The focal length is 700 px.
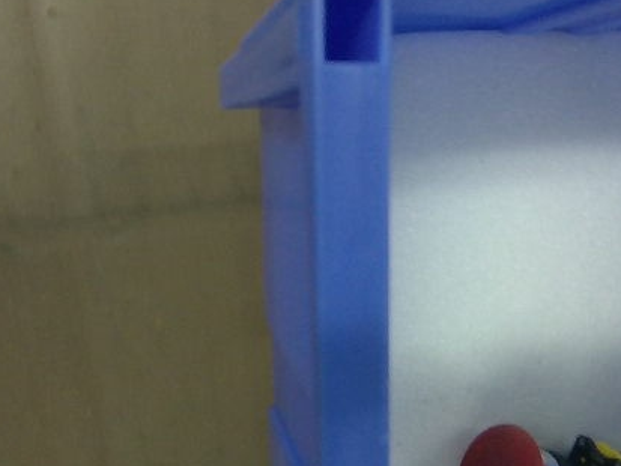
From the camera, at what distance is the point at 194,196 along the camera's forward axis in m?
0.306

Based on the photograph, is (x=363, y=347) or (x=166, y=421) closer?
(x=363, y=347)

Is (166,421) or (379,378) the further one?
(166,421)

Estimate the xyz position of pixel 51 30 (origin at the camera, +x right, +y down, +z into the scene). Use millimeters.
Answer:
(-106, -83, 287)

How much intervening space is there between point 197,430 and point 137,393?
34mm

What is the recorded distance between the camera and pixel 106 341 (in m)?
0.311

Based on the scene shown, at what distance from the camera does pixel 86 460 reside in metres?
0.318

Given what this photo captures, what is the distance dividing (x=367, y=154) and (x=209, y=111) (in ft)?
0.707

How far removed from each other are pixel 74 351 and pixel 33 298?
0.097 feet

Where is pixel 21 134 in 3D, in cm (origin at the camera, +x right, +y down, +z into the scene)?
(-12.1, -4.1, 29.2)

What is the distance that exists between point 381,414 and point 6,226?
0.241 meters

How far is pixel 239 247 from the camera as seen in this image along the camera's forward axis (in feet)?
1.026

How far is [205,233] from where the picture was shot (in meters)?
0.310

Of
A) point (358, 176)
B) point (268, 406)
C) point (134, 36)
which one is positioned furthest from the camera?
point (268, 406)

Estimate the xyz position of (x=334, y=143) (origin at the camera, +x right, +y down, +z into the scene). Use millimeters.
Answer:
(3, -12, 95)

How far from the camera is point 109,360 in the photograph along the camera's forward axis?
1.025ft

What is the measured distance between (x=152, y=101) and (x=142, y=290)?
3.27 inches

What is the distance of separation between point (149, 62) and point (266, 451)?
0.611ft

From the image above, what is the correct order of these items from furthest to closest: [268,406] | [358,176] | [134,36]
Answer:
1. [268,406]
2. [134,36]
3. [358,176]

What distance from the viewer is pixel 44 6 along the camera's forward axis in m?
0.286

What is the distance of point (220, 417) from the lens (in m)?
0.324

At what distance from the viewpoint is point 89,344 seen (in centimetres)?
31.0

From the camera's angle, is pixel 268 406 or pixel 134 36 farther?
pixel 268 406
